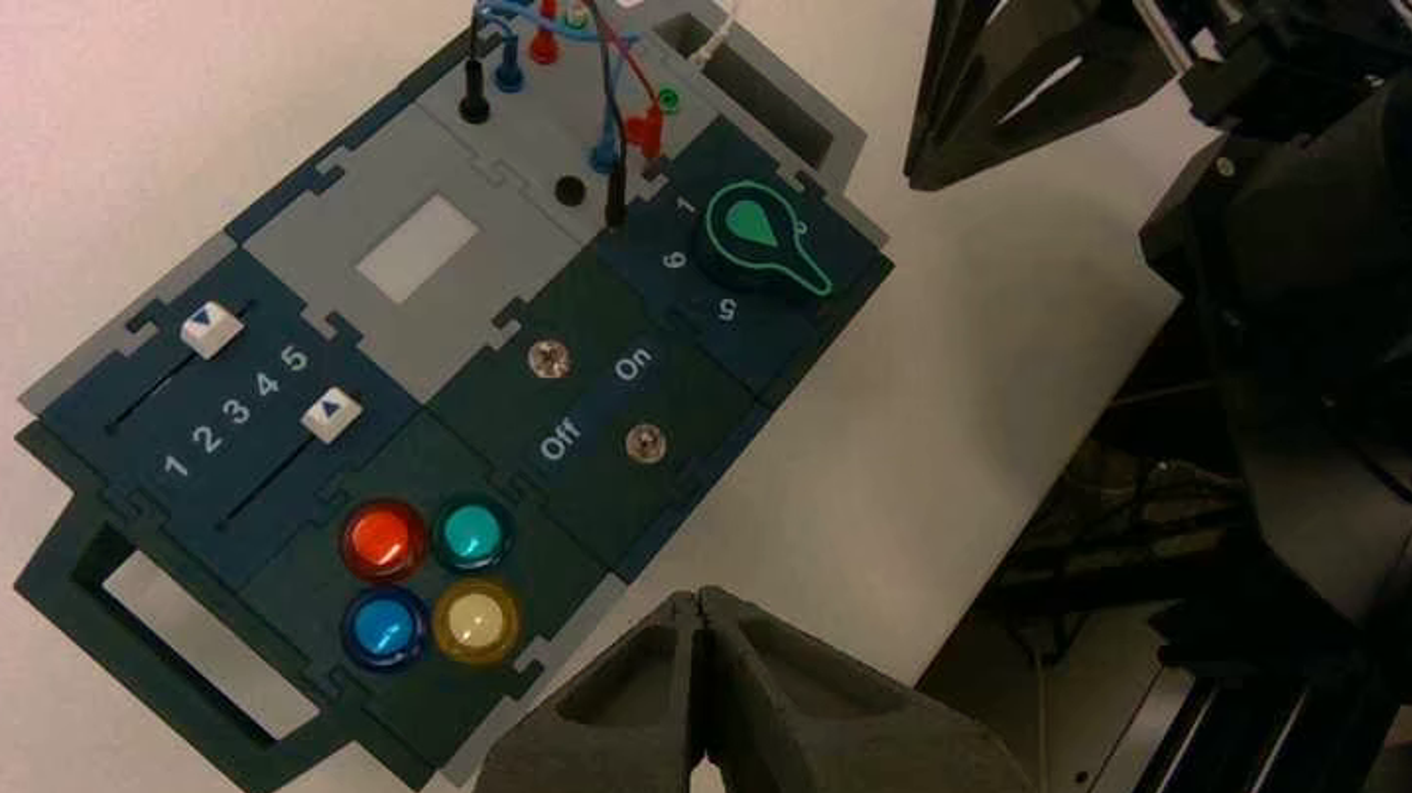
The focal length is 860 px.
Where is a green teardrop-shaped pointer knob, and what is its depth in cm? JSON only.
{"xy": [751, 235], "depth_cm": 36.5}
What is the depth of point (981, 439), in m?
0.49
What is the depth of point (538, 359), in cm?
35.5
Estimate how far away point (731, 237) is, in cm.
36.3
